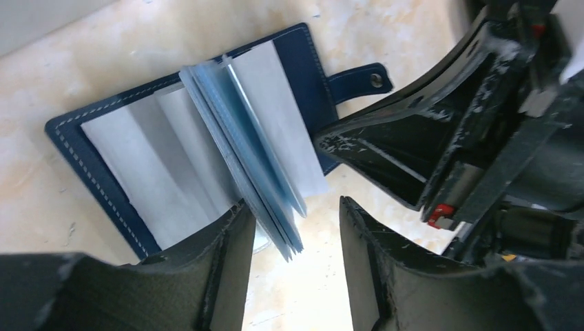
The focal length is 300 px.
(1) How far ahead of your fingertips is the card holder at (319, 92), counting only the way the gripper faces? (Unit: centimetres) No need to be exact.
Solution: The forward offset of the card holder at (319, 92) from the gripper's fingertips along the gripper's pointing direction is 10 cm.
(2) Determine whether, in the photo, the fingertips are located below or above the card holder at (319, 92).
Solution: The fingertips appear below the card holder at (319, 92) in the photo.
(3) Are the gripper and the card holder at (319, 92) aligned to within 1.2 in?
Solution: Yes.
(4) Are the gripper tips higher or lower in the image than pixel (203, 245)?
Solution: In the image, the gripper tips appear higher than pixel (203, 245).
